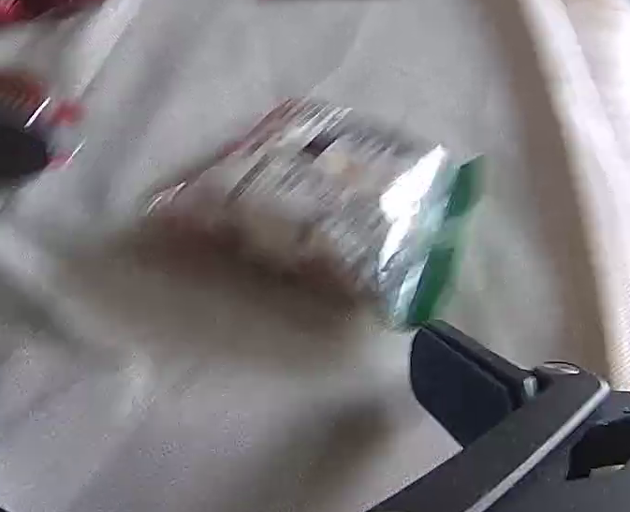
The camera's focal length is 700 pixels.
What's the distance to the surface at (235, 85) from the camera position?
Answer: roughly 0.238 m
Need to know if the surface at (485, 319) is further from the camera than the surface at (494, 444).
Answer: yes
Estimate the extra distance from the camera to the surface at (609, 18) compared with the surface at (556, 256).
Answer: roughly 1.347 m
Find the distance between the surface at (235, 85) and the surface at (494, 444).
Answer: roughly 0.186 m
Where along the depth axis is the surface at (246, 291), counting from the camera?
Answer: roughly 0.175 m
